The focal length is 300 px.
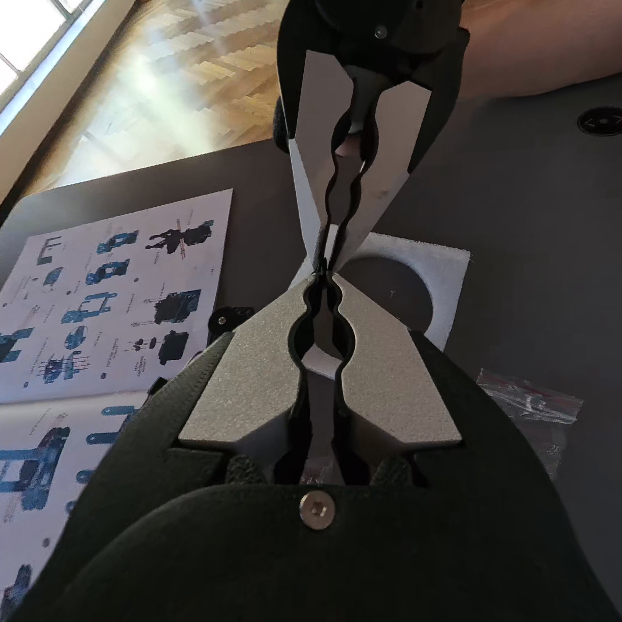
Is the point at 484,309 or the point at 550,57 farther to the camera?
the point at 550,57

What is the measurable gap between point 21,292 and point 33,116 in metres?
3.976

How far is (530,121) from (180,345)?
0.359 m

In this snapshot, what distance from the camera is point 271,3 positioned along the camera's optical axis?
308.4 centimetres

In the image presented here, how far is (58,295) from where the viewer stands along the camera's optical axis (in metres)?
0.332

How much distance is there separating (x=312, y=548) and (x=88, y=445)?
25.2cm

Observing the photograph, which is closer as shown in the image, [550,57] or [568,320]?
[568,320]

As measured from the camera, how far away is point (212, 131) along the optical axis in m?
2.370

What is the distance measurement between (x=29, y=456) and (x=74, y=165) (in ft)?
11.456

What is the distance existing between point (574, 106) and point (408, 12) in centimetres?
21.3

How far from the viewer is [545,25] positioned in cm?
21.6

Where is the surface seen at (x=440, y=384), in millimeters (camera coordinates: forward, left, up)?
(76, -34, -19)

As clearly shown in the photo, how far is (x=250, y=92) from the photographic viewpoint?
96.32 inches

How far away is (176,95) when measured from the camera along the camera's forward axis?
2.797 m

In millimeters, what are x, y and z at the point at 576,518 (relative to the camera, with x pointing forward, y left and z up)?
(141, -132, -102)

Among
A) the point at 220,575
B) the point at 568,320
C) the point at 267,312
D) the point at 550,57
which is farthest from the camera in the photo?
the point at 550,57

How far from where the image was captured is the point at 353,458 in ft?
0.599

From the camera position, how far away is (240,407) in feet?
0.242

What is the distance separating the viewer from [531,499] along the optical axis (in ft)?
0.175

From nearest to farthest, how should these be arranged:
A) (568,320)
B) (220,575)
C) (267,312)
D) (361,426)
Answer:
1. (220,575)
2. (361,426)
3. (267,312)
4. (568,320)

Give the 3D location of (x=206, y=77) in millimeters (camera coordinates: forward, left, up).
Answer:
(2777, 959, 2198)

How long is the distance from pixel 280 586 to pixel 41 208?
559 millimetres

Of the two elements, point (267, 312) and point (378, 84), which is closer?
point (267, 312)
